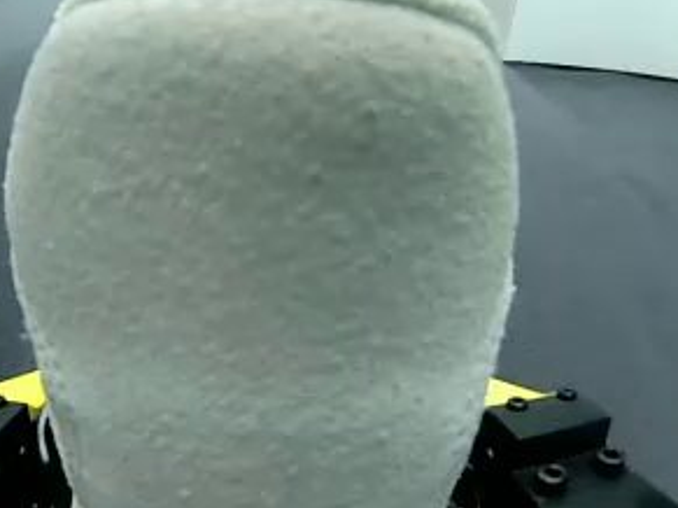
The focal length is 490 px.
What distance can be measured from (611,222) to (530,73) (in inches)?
8.44

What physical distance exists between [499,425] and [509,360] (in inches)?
3.19

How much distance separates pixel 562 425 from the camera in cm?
7.6

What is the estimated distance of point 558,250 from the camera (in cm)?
20.4

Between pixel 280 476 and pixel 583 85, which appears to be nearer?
pixel 280 476

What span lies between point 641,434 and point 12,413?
0.173m

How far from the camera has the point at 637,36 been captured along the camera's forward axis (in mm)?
408

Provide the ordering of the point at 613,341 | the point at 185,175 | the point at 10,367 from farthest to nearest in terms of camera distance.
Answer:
the point at 613,341, the point at 10,367, the point at 185,175

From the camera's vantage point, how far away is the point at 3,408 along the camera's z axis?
0.067 m

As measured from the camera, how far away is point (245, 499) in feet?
0.179

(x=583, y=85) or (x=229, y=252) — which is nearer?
(x=229, y=252)

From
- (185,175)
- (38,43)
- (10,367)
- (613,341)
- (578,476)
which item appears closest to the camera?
(185,175)

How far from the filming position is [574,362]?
6.15 inches

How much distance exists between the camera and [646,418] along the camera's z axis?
138 millimetres

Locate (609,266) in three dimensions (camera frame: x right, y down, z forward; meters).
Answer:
(0.122, 0.009, 0.197)

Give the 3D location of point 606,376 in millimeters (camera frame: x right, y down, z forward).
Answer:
(96, 45, 152)

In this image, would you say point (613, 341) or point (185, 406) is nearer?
point (185, 406)

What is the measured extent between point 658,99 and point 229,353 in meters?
0.501

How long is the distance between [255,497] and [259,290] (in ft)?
0.090

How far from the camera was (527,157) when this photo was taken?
26.7 cm

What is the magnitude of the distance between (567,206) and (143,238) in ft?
0.757

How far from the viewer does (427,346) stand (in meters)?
0.056

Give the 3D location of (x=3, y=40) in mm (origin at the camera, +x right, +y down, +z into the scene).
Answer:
(-336, -211, 375)
